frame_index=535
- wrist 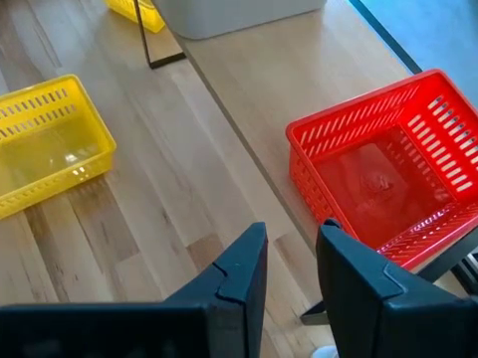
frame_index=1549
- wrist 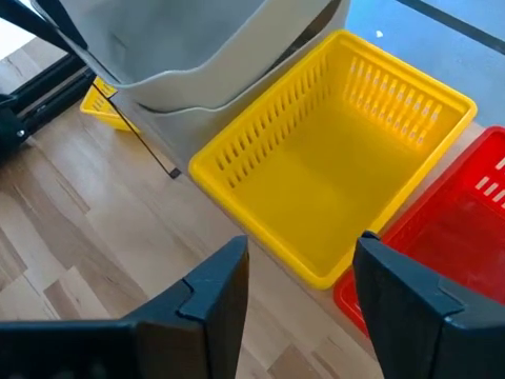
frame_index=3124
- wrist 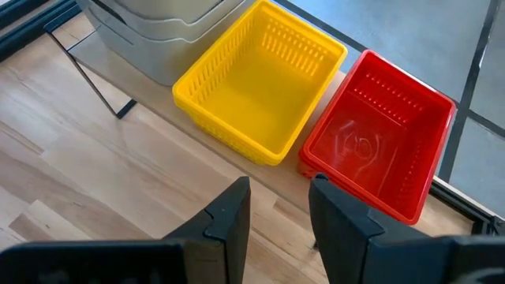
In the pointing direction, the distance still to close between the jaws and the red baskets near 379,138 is 19.9cm.
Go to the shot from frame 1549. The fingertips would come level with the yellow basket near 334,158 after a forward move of 17.8cm.
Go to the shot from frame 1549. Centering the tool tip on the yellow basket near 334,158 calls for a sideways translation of 4.1cm to the right.
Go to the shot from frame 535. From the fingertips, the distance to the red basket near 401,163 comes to 21.8cm.
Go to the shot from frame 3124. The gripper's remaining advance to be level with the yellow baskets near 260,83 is 22.3cm.
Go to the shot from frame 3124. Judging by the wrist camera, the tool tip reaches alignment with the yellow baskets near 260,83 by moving up.
